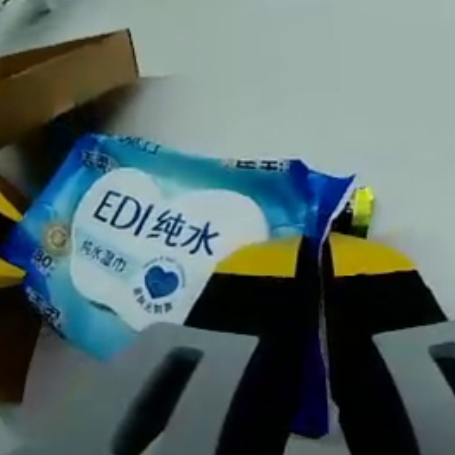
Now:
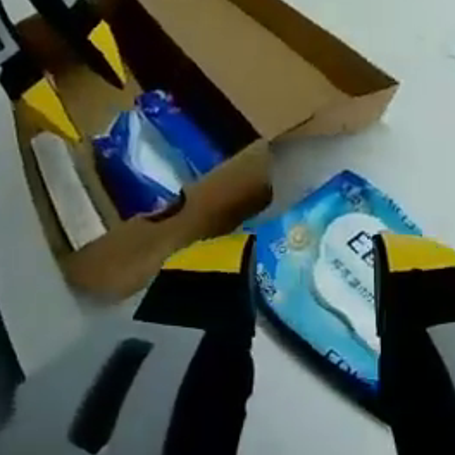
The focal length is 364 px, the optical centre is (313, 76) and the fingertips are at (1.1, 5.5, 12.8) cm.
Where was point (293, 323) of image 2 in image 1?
[81, 339]
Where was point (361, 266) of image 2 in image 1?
[112, 234]
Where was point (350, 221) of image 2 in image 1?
[98, 188]
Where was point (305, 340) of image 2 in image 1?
[95, 353]
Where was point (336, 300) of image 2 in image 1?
[92, 288]
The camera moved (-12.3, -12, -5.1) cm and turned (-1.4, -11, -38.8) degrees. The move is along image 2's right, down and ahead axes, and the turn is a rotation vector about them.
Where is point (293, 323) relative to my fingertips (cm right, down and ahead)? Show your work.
Match in image 1: (81, 339)
Lens distortion: too large to triangulate
Estimated depth ≈ 18.2 cm
Right of the camera ≈ -1.2 cm
Down from the camera ≈ 14.9 cm
Offset = (right, down, depth) - fingertips = (-1.2, 14.9, 18.2) - (1.1, 5.5, 12.8) = (-2.3, 9.4, 5.4) cm
Is that point where the fingertips would close? no
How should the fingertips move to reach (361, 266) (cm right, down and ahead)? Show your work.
Match in image 1: (112, 234)
Lens distortion: too large to triangulate
Estimated depth ≈ 21.0 cm
Right of the camera ≈ 3.0 cm
Down from the camera ≈ 12.2 cm
Offset = (right, down, depth) - fingertips = (3.0, 12.2, 21.0) - (1.1, 5.5, 12.8) = (1.9, 6.7, 8.2) cm
Is that point where the fingertips would close? no
